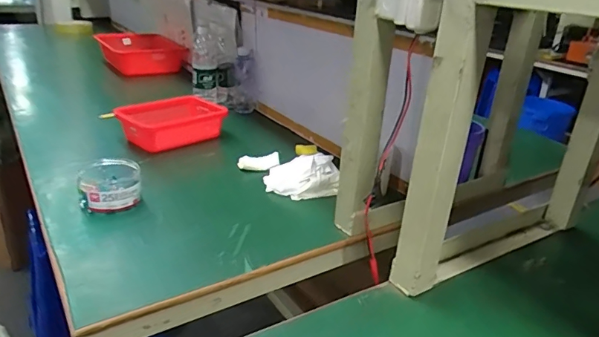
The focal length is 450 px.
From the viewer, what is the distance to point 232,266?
635mm

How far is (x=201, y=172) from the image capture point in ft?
3.066

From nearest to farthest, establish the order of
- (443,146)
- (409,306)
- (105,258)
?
1. (443,146)
2. (409,306)
3. (105,258)

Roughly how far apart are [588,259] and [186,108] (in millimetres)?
907

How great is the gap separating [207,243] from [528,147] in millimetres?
988

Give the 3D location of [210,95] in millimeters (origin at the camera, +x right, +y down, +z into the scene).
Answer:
(-251, -207, 1283)

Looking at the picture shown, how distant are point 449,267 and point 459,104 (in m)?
0.275

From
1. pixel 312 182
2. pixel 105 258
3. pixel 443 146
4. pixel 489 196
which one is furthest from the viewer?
pixel 489 196

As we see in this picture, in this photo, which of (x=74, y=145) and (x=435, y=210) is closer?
(x=435, y=210)

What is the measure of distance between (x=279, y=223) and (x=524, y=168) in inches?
30.78

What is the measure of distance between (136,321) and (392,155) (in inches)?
20.81

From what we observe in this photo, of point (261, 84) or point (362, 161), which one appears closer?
point (362, 161)

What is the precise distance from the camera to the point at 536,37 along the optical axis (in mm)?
825

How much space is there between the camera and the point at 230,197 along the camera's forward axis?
2.742 ft

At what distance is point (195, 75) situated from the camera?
49.87 inches

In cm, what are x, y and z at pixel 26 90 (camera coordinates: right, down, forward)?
(-78.7, -22.6, 130.7)

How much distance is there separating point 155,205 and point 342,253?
1.099ft

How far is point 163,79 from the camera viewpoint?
1.548 metres

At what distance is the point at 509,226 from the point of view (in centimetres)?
77.9

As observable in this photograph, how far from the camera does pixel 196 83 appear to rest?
1285 millimetres

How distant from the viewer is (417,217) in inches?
22.48

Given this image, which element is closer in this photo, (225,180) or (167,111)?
(225,180)

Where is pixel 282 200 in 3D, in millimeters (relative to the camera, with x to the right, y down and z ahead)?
(-32, 60, 855)
